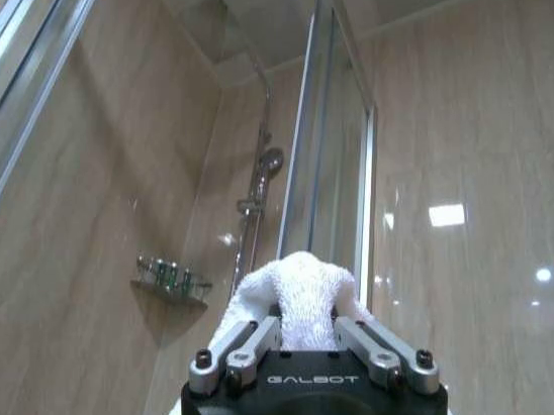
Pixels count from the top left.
1. Am I right that pixel x=199, y=194 is closer to the camera than pixel x=265, y=385, or not?
no
2. Let me know the depth of pixel x=264, y=113. Measure in cm.
164.3
3. Out of pixel x=176, y=327 and pixel x=538, y=194, which one is the farther away?
pixel x=176, y=327
4. Which is farther from the spot the photo was taken from, pixel x=71, y=157 or pixel x=508, y=294?
pixel x=71, y=157
5. Can you measure pixel x=264, y=113 to pixel x=71, y=157? Measure in cm.
84.7
